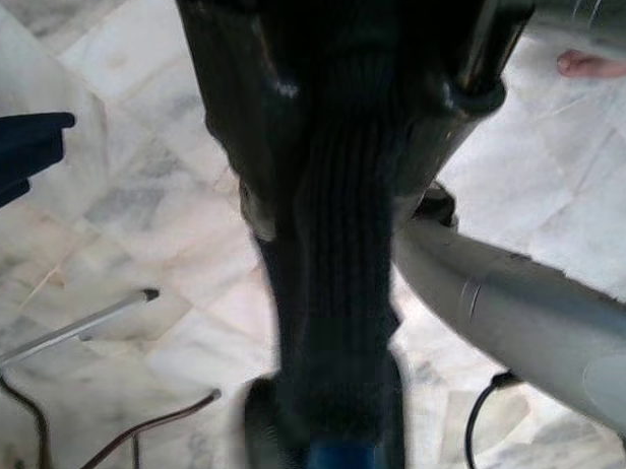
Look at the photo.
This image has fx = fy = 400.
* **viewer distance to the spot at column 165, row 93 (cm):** 76.7
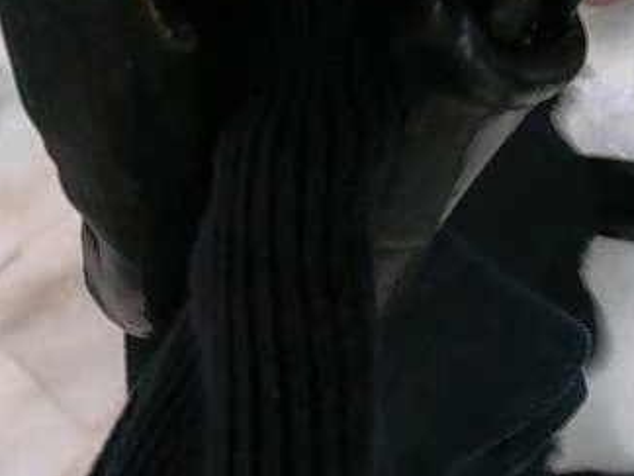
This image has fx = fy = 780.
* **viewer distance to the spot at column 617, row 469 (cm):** 72.0
